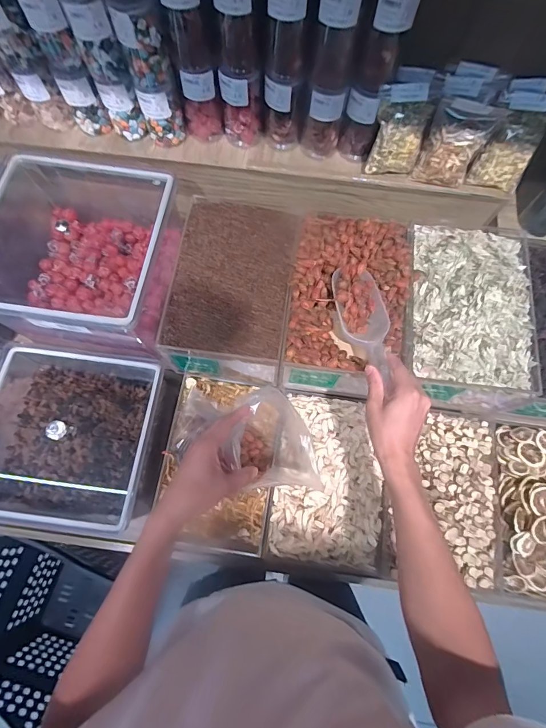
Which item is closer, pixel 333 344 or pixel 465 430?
pixel 333 344

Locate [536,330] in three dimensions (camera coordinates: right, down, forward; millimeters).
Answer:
(423, -54, 596)

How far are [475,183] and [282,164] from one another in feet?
1.101

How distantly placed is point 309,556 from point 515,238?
0.668m

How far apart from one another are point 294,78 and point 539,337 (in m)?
0.563

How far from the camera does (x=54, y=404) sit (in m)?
0.698

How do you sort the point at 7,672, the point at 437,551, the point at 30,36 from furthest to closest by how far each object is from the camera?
the point at 7,672 → the point at 30,36 → the point at 437,551

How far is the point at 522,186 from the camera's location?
66.8cm

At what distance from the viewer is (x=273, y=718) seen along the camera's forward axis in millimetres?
278

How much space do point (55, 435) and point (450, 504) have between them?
66.4cm

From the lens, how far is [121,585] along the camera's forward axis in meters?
0.409

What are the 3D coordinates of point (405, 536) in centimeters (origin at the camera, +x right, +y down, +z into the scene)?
(15.5, 20.1, 43.2)

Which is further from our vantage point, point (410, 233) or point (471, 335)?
point (410, 233)

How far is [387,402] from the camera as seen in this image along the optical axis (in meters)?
0.500

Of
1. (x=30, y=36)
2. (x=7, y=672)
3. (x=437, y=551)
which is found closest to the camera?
(x=437, y=551)

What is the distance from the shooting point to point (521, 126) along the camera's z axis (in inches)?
22.52

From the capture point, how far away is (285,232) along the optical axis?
2.144 ft

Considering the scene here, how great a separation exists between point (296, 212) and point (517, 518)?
2.218 feet

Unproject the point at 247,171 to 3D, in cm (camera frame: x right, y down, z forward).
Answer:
(-4.5, -34.1, 65.7)

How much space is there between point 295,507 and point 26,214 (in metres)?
0.783

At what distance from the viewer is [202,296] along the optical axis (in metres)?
0.604

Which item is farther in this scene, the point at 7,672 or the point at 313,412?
the point at 7,672

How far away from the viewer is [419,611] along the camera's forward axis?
401 mm
